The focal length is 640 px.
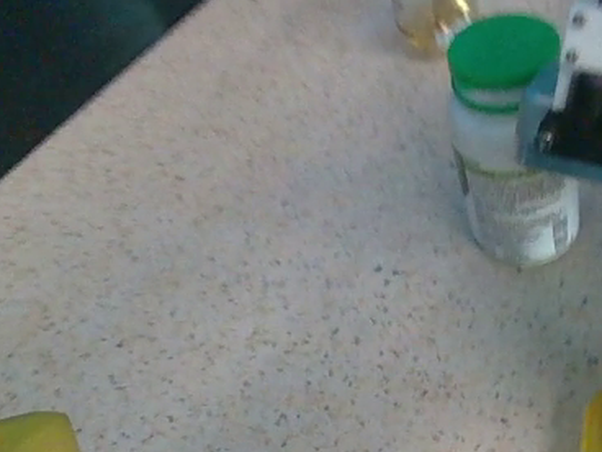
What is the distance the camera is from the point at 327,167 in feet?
1.171

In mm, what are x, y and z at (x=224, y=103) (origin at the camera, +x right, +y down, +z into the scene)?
(-48, -78, 412)

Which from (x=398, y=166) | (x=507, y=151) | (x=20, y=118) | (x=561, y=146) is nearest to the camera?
(x=561, y=146)

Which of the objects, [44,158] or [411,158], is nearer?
[411,158]

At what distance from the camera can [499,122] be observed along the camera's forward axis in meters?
0.221

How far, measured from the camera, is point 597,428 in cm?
21.8

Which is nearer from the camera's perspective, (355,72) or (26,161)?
(355,72)

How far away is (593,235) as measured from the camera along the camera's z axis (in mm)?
288

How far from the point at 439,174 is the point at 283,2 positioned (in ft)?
0.664

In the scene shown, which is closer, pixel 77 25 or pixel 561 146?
pixel 561 146

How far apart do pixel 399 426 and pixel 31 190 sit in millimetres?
278

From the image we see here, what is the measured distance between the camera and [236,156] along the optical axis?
0.382 m

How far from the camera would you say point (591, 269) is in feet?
0.914

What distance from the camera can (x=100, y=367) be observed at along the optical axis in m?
0.323

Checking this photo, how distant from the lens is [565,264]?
0.930 ft

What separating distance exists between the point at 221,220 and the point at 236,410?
0.360ft

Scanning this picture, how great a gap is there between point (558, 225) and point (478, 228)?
3.7 centimetres

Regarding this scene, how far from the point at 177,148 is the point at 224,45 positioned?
9.4 cm

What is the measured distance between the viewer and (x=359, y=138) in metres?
0.363

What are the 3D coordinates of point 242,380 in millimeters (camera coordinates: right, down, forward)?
(-26, 71, 297)

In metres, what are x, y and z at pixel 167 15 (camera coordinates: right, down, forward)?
(-0.096, -0.152, 0.469)

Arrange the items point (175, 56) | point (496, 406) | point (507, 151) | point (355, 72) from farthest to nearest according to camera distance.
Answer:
point (175, 56) → point (355, 72) → point (496, 406) → point (507, 151)

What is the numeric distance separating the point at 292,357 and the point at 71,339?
0.121m
